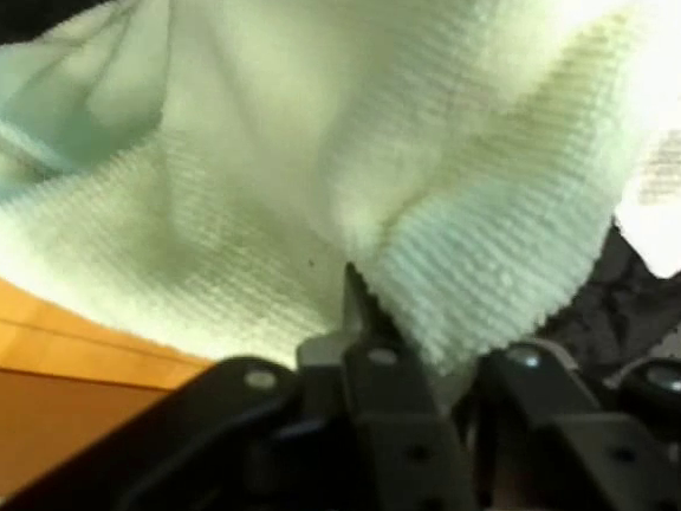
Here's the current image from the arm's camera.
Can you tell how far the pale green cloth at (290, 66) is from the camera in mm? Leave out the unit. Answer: 150
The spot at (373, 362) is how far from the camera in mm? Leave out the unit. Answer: 128
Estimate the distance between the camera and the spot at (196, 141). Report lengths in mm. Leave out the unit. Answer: 169
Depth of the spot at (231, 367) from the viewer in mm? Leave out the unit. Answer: 122
